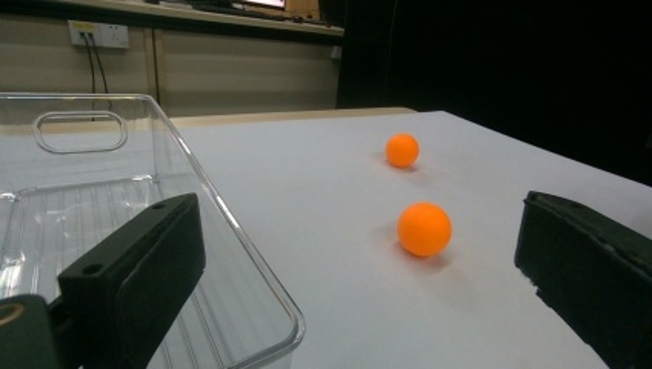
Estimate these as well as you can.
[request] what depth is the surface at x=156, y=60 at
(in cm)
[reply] 132.6 cm
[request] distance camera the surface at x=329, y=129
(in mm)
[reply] 482 mm
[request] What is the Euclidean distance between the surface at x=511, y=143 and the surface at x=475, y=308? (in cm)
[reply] 45.1 cm
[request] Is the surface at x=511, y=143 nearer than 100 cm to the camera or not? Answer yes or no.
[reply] Yes
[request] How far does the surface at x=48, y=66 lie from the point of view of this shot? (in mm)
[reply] 1143 mm
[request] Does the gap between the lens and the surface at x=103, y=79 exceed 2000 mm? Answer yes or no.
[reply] No
